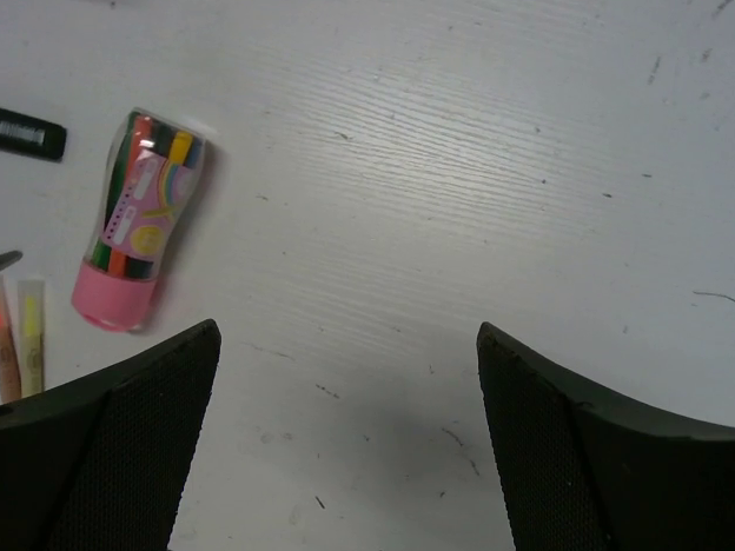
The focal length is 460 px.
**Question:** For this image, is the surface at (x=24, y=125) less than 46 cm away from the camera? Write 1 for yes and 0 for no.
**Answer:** 1

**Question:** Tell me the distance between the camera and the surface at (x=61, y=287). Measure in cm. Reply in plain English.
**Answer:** The distance from the camera to the surface at (x=61, y=287) comes out to 31.3 cm.

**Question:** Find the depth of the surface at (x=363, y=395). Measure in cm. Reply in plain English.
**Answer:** The surface at (x=363, y=395) lies at roughly 27.8 cm from the camera.

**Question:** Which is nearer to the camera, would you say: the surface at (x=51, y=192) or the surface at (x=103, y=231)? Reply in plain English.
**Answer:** Of the surface at (x=51, y=192) and the surface at (x=103, y=231), the lower depth value goes to the surface at (x=103, y=231).

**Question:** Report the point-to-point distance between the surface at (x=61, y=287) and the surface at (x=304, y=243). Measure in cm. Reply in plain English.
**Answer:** As the crow flies, the surface at (x=61, y=287) to the surface at (x=304, y=243) is 17.7 cm.

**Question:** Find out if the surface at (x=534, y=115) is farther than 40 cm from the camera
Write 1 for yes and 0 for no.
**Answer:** 0

